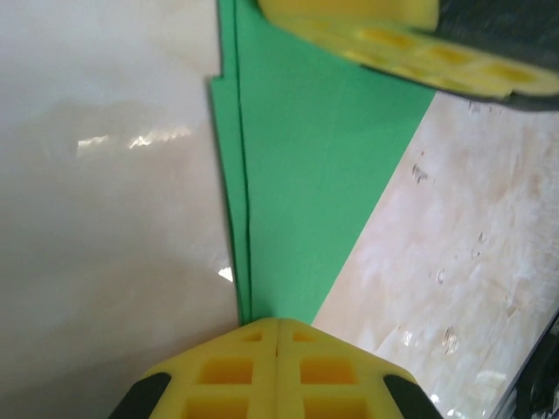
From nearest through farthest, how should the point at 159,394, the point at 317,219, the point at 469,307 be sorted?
the point at 159,394 → the point at 317,219 → the point at 469,307

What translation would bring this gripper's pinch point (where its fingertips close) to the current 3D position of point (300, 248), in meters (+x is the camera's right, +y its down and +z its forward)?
(0.007, -0.024, 0.003)

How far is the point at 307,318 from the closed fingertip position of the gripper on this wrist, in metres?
0.01

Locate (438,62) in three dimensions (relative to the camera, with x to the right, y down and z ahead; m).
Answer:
(0.033, -0.030, 0.068)

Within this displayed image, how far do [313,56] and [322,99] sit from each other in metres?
0.01

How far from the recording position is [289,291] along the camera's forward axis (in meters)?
0.10

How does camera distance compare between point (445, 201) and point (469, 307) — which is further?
point (469, 307)

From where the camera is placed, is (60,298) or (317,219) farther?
(317,219)

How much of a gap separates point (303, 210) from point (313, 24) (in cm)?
4.6

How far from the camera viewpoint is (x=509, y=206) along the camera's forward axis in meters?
0.20

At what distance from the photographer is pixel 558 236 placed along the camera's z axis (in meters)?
0.30

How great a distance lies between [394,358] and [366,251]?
0.06 m

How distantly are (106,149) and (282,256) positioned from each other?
5.1cm

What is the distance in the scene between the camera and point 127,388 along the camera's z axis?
0.07 m

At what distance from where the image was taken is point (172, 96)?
2.71 inches

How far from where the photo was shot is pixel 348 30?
0.07 m

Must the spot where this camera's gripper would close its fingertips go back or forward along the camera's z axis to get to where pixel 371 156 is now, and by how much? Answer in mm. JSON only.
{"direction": "forward", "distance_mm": 18}

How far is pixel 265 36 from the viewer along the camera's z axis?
0.08 m

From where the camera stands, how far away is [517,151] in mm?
200

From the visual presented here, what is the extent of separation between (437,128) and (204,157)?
0.340ft

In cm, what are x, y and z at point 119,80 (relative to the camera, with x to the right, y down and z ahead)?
(-2.8, -2.4, 6.2)

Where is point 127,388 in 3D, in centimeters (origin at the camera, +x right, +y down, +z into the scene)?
(-3.1, 3.7, 7.2)

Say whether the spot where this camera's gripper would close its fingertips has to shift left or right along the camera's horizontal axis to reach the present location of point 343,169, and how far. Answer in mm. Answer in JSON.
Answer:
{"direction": "right", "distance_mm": 20}

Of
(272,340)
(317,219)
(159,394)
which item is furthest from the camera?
(317,219)

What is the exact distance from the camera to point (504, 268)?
21.5 cm

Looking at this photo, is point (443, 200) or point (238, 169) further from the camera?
point (443, 200)

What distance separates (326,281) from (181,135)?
0.06m
